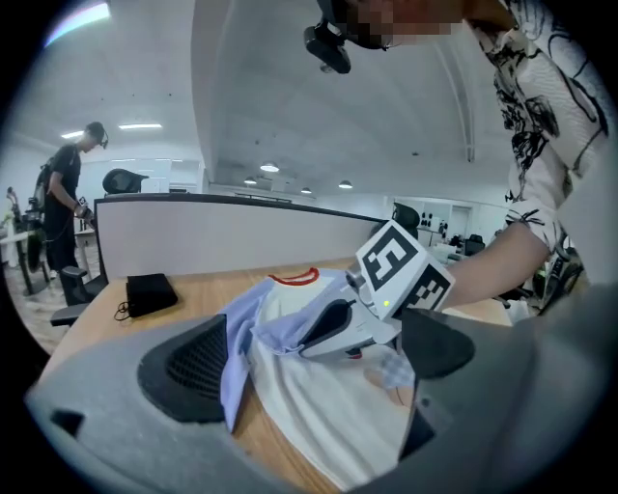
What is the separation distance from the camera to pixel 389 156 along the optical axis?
4.39 m

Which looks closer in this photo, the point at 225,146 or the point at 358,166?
the point at 225,146

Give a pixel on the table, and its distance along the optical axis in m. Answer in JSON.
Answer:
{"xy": [198, 287], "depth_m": 0.334}

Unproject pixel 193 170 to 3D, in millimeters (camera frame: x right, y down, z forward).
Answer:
(-3631, -2216, 3352)

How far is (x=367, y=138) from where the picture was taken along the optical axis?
11.804 ft

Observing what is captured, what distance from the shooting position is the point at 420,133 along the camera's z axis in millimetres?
2731

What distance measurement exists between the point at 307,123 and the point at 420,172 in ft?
13.62

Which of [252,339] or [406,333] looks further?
[252,339]

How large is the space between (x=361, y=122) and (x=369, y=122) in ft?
0.63

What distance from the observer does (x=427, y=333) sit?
0.07 meters

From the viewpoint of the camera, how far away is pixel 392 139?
3352mm

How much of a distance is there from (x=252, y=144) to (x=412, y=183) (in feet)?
19.02

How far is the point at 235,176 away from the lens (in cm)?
530.5

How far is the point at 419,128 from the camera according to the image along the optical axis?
256.7cm

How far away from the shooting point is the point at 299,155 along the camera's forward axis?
5173 millimetres

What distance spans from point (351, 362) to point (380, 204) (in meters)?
6.34

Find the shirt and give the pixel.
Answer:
[323,410]

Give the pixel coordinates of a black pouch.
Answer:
(151,293)

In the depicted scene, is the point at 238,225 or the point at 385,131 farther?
the point at 385,131

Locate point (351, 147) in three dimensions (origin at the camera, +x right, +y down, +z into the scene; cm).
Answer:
(119.6, -320.0, 421.9)
